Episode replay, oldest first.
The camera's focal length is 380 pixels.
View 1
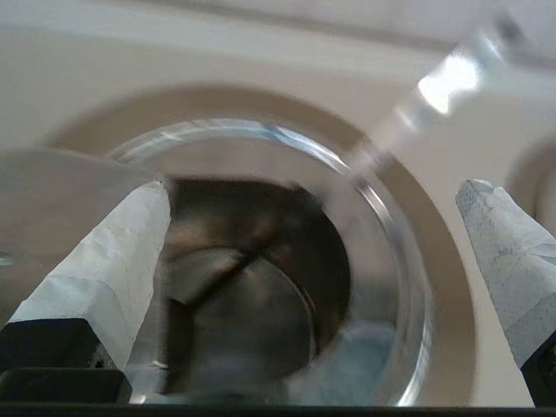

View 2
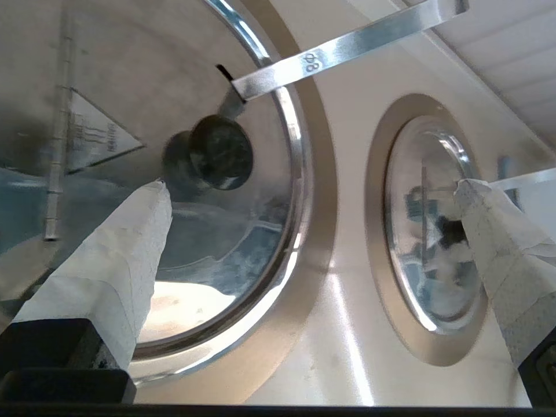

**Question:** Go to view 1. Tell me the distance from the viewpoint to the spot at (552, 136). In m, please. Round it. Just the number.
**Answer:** 0.34

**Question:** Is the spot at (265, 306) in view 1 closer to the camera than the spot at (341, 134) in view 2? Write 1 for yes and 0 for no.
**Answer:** 1

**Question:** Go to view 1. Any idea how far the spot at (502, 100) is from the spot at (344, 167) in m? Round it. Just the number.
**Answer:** 0.19

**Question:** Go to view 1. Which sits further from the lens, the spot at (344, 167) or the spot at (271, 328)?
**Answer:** spot at (344, 167)

